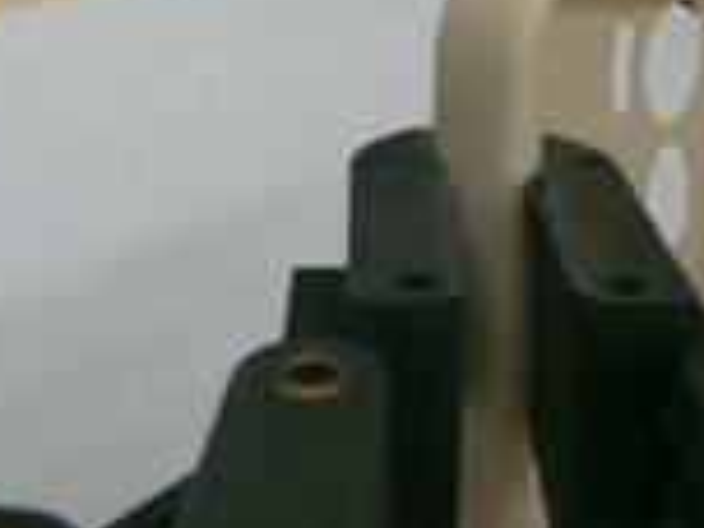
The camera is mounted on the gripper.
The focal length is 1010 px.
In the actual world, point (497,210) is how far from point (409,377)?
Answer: 1.0 inches
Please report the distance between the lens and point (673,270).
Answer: 3.2 inches
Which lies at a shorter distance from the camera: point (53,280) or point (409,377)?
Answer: Point (409,377)
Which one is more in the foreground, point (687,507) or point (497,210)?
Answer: Point (687,507)
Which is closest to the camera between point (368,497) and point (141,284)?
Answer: Point (368,497)
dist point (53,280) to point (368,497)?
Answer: 10.7 inches
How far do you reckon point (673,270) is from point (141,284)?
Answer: 10.3 inches
